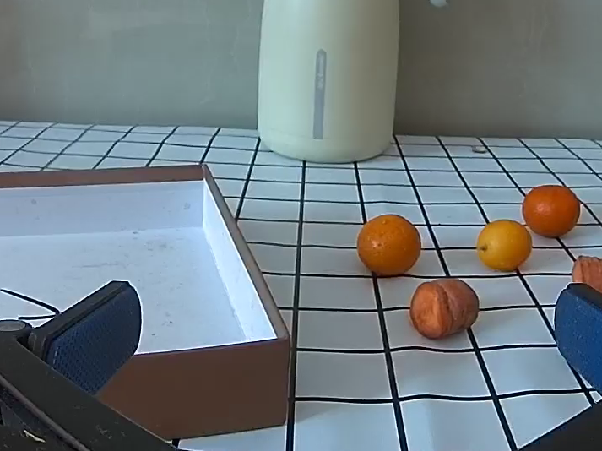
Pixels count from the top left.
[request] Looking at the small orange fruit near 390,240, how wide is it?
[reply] Around 1.6 in, I'd say.
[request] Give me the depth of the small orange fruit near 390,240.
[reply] Roughly 15.1 in from the viewpoint.
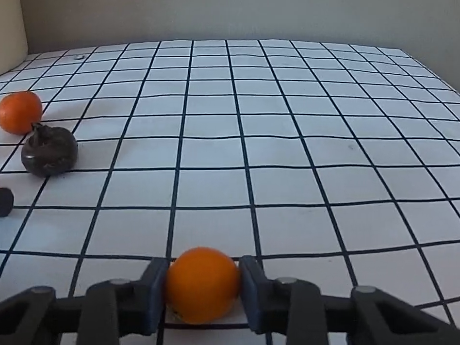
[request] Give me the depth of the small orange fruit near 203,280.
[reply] Roughly 5.0 in from the viewpoint.
